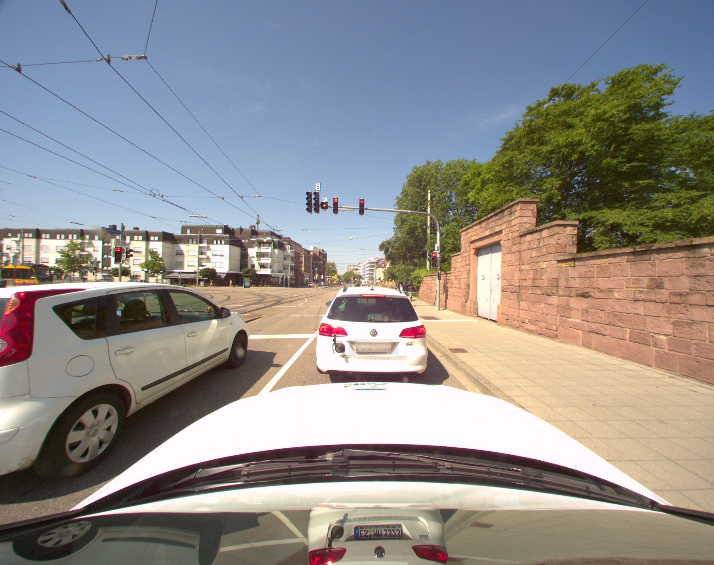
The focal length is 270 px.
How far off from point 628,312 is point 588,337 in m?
1.02

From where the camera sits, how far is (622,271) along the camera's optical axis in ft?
15.8

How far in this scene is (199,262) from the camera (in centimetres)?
6520

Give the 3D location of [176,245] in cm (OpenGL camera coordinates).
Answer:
(-4525, 857, -6520)

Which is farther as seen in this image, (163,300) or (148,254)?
(148,254)

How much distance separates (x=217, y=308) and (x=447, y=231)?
61.4 feet

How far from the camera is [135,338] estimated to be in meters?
2.69

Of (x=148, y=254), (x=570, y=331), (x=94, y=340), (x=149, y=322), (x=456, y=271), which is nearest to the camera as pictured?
(x=94, y=340)

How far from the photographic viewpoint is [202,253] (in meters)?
65.4

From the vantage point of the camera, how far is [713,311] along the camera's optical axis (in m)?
3.55

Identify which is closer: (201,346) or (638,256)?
(201,346)

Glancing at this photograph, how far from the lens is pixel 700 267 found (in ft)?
12.2

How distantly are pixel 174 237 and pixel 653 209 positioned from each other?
79595 mm

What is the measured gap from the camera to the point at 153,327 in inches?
116

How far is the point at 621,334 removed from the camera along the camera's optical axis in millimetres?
4803

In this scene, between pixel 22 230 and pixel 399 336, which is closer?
pixel 399 336

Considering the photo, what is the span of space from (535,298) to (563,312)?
0.97 m

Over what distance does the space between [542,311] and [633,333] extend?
228 cm

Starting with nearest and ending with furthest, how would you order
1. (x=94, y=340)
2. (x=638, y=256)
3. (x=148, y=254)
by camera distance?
(x=94, y=340), (x=638, y=256), (x=148, y=254)

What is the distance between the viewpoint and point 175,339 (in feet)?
10.6

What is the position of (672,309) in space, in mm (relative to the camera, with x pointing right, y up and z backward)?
(4696, -426, -4043)

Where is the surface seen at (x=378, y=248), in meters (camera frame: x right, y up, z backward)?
(1.80, 3.54, -29.90)

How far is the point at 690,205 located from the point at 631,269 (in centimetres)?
910
